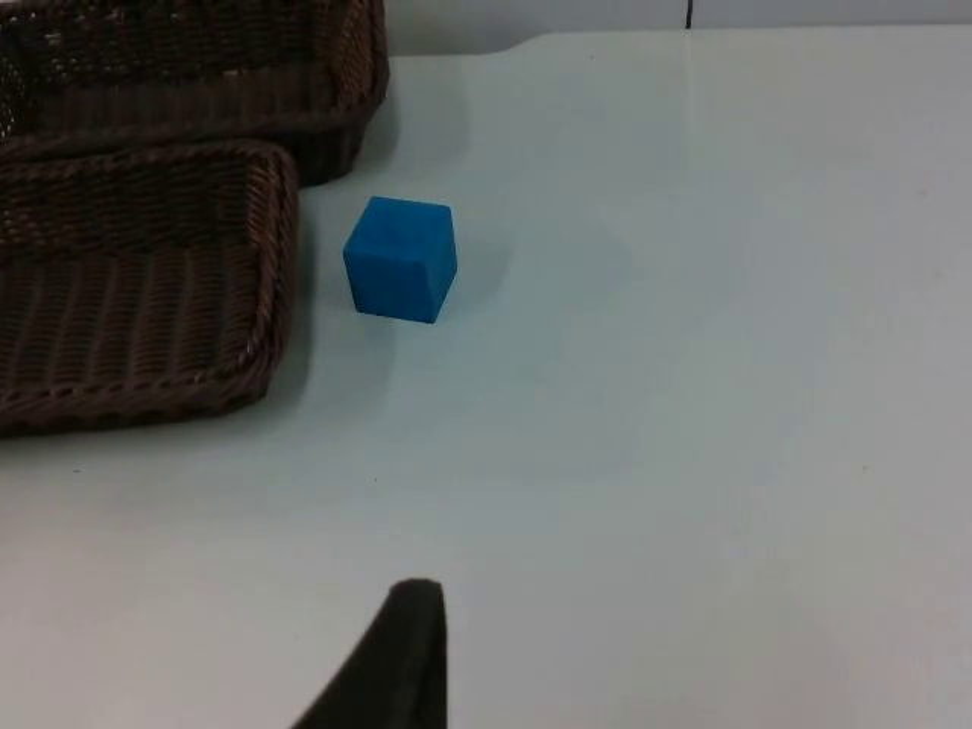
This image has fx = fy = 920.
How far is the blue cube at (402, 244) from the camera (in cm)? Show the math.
True span: about 6.5 cm
Edge pixels: (392, 316), (408, 203)
Apparent span = sqrt((408 - 392)^2 + (316 - 203)^2) = 114 px
Distance = focal length * true span / apparent span = 920 * 6.5 / 114 = 52.5 cm
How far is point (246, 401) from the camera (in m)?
0.49
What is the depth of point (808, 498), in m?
0.45
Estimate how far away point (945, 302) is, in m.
0.52
